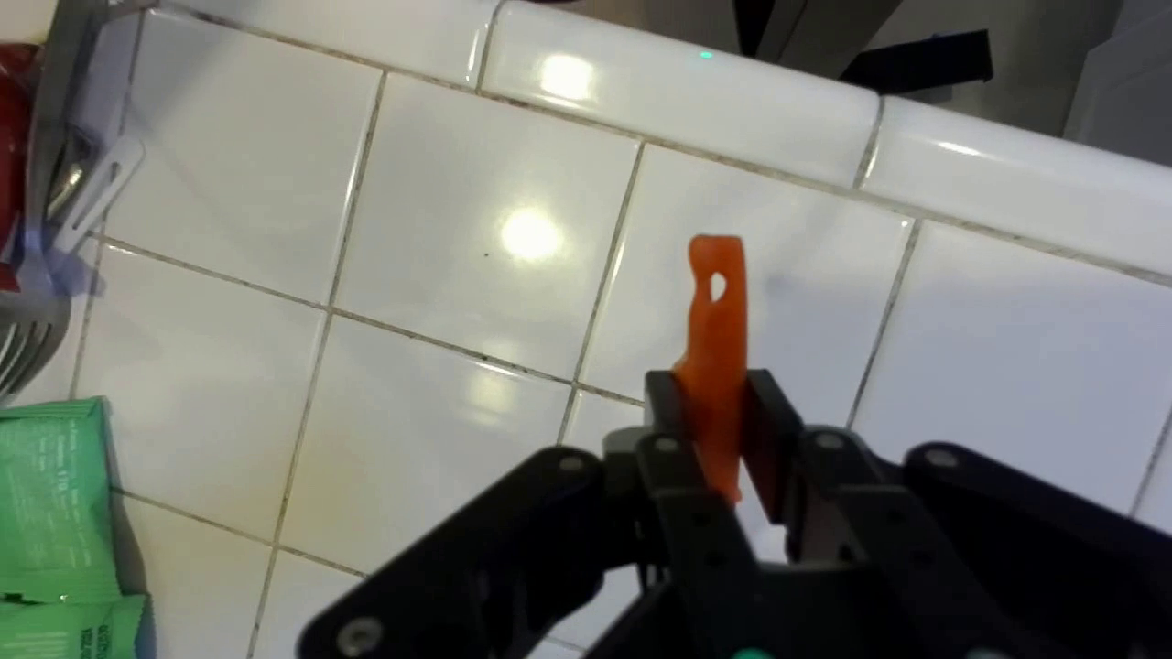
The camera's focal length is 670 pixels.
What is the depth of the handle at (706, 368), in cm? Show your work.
Actual size ≈ 1.7 cm
Edges: (674, 367), (746, 370)
Size in pixels = √((746 − 674)² + (370 − 367)²) = 72 px
Depth = focal length × actual size / size in pixels = 670 × 1.7 / 72 = 15.8 cm
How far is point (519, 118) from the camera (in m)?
0.274
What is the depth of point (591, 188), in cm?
27.3
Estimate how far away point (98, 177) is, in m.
0.302
